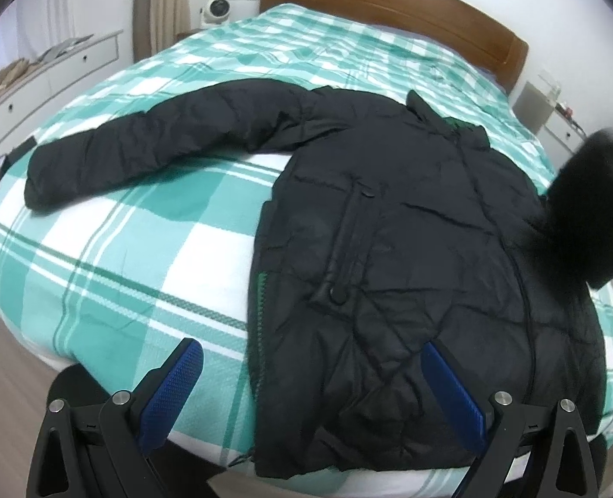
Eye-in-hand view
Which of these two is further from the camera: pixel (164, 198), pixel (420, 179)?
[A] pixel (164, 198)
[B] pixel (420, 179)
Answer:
B
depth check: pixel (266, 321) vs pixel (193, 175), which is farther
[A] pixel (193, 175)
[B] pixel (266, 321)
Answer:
A
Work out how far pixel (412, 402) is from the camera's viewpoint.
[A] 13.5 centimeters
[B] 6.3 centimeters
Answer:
A
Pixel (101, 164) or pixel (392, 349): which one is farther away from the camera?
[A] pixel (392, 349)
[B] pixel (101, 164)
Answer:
B
